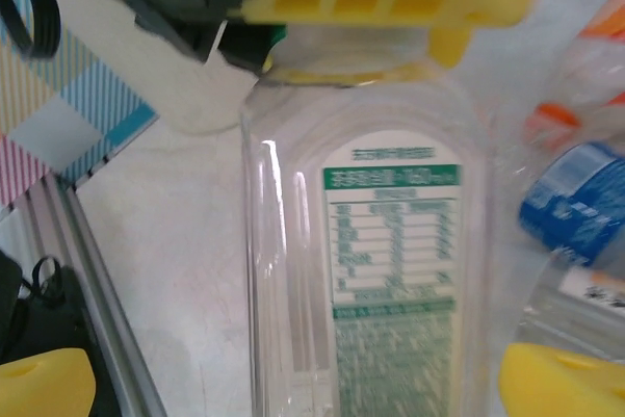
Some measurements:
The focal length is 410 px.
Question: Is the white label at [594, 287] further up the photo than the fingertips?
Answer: yes

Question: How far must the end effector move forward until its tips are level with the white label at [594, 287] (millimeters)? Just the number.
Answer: 89

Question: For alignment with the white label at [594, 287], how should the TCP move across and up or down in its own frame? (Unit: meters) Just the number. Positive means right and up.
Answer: 0.143, -0.043

